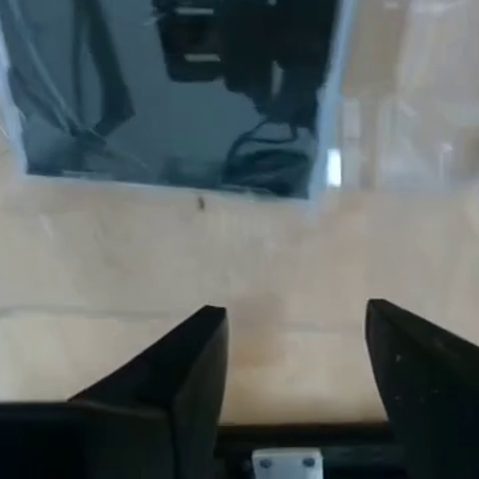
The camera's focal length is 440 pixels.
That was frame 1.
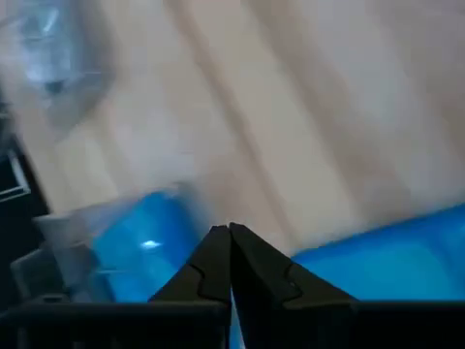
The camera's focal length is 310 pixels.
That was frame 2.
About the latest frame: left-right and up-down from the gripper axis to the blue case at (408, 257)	Right by 3.0in; down by 0.7in.
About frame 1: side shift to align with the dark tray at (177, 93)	Left by 1.8in.
